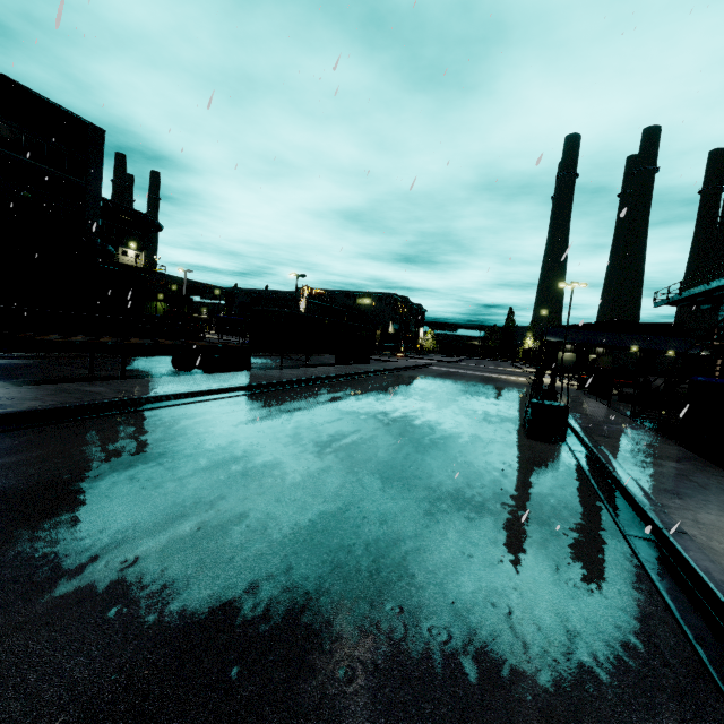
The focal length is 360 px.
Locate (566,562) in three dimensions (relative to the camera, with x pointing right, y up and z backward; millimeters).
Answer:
(2554, -2511, -4527)

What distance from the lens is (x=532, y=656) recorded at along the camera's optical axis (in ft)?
10.0

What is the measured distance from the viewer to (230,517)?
474 centimetres

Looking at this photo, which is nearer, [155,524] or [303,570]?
[303,570]

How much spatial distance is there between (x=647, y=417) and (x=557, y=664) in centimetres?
1874

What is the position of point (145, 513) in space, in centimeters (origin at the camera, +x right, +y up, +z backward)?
(-277, -193, -463)

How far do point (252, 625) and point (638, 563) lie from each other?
4.80 metres

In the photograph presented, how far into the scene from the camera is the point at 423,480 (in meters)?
6.78

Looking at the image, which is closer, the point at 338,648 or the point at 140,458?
the point at 338,648

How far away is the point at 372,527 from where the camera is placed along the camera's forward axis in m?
4.87

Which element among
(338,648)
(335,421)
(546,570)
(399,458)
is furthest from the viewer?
(335,421)

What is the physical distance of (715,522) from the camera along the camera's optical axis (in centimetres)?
563

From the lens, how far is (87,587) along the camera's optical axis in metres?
3.29

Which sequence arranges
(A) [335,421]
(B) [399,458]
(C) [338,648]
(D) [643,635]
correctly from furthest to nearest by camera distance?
1. (A) [335,421]
2. (B) [399,458]
3. (D) [643,635]
4. (C) [338,648]

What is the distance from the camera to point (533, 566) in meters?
4.38

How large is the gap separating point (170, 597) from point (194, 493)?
2.14m

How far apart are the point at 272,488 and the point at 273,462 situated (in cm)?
116

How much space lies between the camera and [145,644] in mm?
2783

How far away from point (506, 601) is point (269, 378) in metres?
14.0

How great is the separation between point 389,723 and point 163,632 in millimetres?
1857

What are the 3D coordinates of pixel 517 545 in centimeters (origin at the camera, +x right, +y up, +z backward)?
(207, -244, -481)

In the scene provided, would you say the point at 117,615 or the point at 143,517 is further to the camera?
the point at 143,517

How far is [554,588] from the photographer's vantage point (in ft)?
13.1
